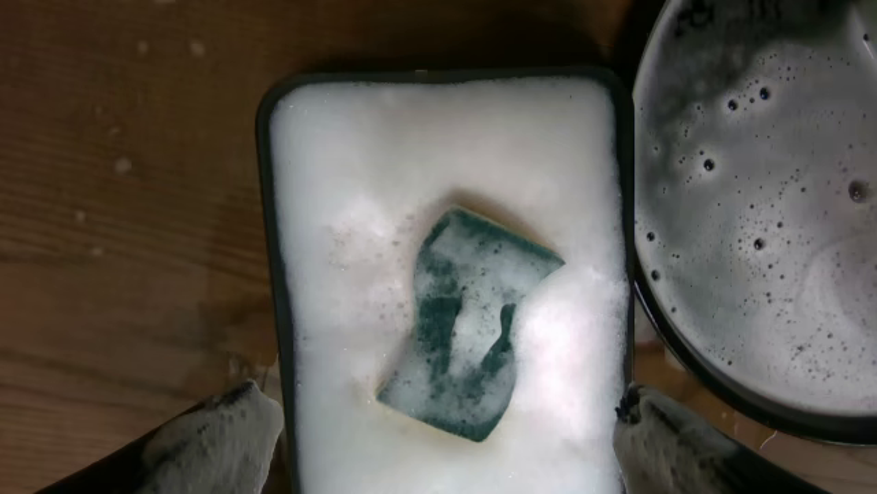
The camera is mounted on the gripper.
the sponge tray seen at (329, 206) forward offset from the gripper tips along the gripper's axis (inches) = 5.8
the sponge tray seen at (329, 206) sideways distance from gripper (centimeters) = 5.8 left
